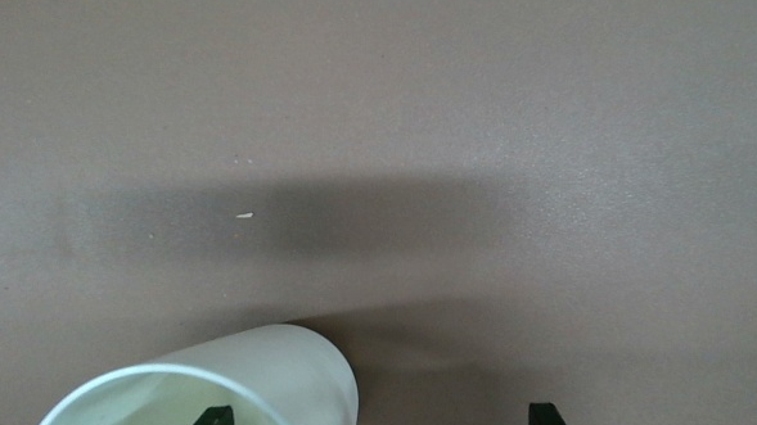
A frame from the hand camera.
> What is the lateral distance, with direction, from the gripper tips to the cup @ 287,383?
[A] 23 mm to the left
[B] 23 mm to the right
A
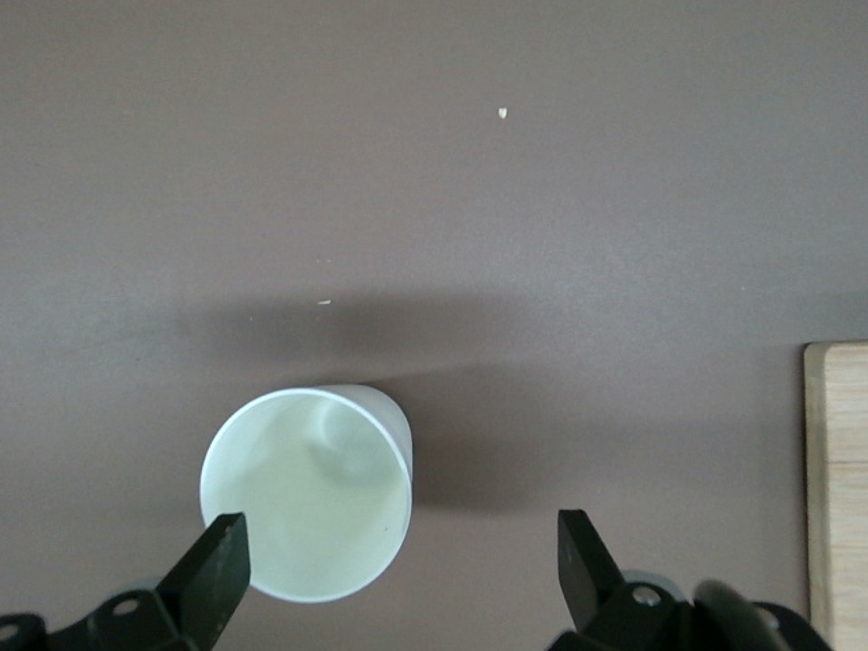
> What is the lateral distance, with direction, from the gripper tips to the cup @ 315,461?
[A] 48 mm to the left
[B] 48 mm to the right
A
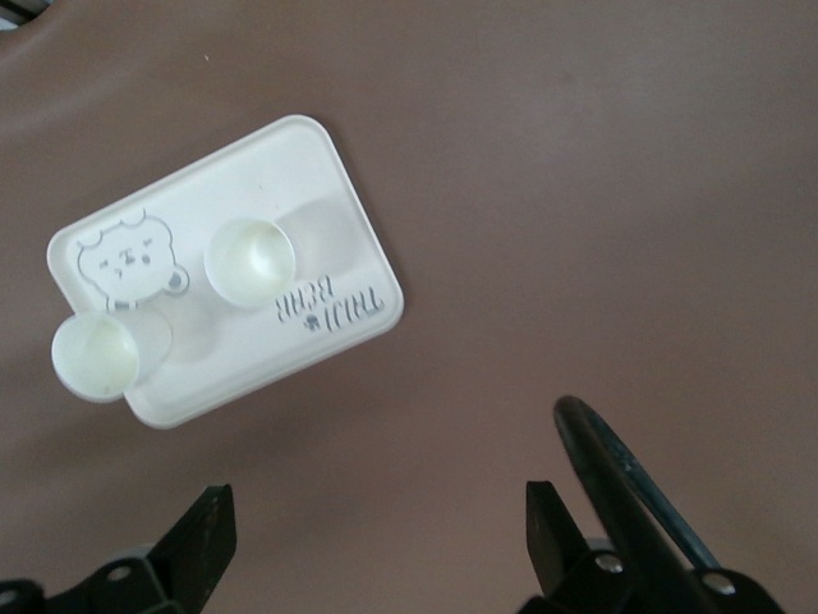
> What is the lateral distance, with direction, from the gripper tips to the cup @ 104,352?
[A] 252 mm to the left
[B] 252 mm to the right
A
